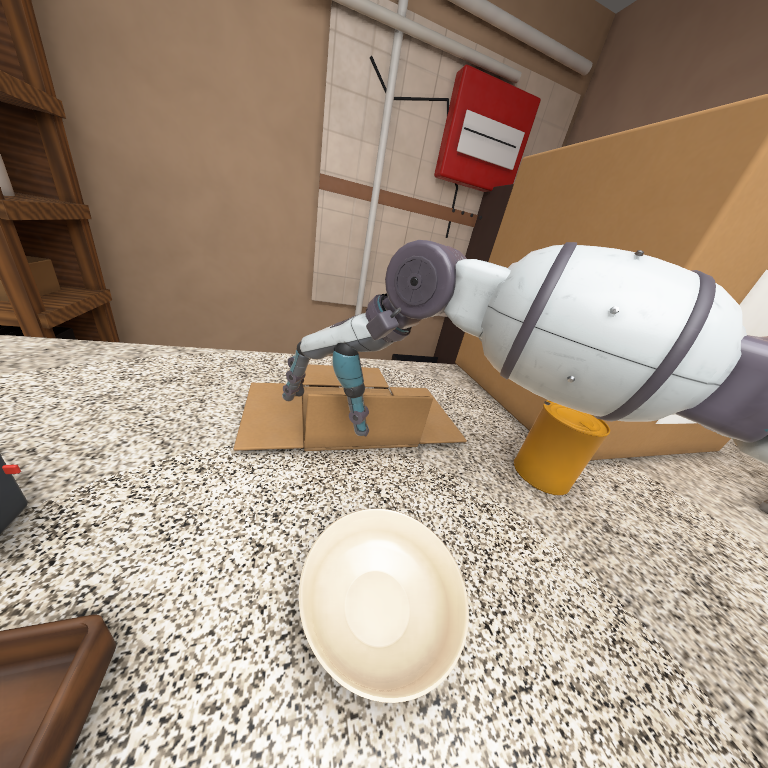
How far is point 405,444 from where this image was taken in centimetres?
54.9

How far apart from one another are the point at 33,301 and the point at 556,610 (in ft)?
7.065

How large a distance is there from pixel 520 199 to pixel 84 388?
3.492ft

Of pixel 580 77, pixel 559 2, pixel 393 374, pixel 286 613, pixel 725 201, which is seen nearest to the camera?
pixel 286 613

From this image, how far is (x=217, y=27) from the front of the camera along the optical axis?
5.043 feet

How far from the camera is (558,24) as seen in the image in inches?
74.89

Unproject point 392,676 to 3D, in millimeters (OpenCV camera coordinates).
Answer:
(7, 257, 248)

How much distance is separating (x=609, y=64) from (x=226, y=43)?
251.4 cm

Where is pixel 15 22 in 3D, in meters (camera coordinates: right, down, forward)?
(-1.581, -1.551, 1.213)

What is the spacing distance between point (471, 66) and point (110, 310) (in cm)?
278.8

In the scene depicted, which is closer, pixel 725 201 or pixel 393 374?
pixel 725 201

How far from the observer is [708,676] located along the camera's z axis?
0.308 m

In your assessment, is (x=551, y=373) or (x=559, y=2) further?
(x=559, y=2)

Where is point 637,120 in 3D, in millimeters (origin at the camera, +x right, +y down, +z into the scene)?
(1619, -1682, 1804)

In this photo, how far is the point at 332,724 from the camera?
230 mm

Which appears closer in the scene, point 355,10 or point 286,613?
point 286,613

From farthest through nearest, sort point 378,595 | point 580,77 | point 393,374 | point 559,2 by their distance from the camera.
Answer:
point 580,77, point 559,2, point 393,374, point 378,595

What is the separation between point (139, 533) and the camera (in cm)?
32.8

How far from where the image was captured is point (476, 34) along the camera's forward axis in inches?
71.69

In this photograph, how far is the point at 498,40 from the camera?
73.35 inches

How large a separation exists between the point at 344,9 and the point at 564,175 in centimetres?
201.6

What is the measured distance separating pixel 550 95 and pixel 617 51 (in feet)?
1.457

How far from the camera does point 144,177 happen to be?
1749 millimetres
